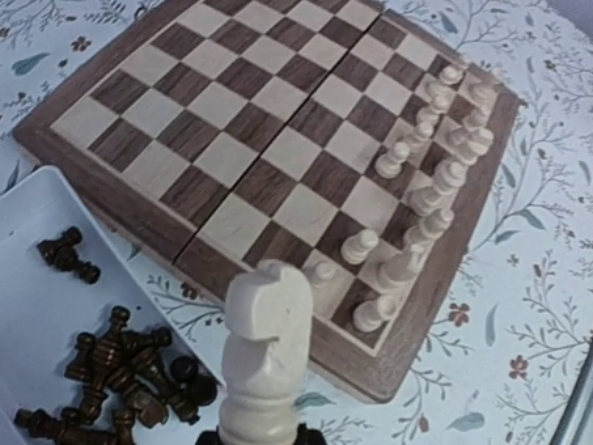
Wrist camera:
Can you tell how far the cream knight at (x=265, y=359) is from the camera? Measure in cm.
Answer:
Approximately 8 centimeters.
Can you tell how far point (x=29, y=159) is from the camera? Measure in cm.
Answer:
Approximately 26 centimeters.
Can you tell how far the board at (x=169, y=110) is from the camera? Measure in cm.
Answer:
Approximately 27 centimeters.
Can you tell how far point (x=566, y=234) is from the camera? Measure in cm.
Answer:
Approximately 34 centimeters.
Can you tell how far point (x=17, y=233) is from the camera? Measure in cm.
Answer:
Approximately 24 centimeters.
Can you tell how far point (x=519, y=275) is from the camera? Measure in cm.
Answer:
Approximately 31 centimeters.
